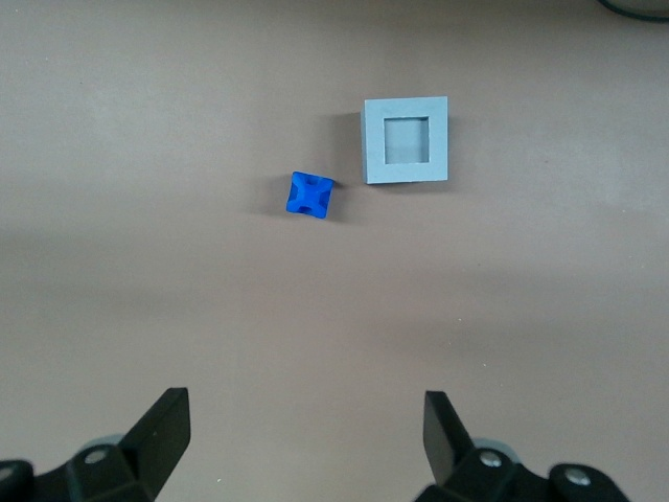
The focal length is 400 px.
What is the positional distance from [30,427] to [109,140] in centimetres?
42.7

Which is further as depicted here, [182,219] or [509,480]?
[182,219]

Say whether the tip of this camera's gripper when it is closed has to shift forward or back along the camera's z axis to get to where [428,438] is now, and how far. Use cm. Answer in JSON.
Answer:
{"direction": "back", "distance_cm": 2.3}

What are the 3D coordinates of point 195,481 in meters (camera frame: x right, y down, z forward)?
(-0.213, 0.342, 0.594)

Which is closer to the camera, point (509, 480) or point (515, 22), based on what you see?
point (509, 480)

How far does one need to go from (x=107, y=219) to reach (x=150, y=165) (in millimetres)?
92

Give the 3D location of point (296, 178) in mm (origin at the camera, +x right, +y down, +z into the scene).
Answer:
(-47, -81, 446)

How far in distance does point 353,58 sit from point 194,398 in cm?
51.0

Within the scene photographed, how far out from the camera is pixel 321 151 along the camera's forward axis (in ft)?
1.71

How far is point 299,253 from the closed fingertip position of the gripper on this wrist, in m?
0.39

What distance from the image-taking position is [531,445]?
59.7cm

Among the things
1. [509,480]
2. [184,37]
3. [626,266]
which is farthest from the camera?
[626,266]

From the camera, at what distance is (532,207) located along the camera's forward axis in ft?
1.77

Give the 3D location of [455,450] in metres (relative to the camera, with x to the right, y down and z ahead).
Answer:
(0.031, 0.053, 0.106)

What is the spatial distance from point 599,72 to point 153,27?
1.849ft

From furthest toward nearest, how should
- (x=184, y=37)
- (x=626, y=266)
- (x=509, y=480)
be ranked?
(x=626, y=266) > (x=184, y=37) > (x=509, y=480)

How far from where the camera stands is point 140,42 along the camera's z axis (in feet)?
1.61

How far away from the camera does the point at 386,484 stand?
1.976ft

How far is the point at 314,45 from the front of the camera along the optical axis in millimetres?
497

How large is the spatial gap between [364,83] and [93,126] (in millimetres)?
348

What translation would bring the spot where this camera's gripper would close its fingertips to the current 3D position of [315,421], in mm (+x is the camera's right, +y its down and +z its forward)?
(-25, 194, 427)

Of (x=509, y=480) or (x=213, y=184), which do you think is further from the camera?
(x=213, y=184)

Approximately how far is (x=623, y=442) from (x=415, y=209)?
47.9cm

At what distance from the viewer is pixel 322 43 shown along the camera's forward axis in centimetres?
49.7

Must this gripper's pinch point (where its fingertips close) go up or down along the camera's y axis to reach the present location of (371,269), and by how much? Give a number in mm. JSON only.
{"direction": "up", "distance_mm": 29}

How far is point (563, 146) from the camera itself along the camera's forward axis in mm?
526

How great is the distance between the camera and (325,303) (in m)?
0.55
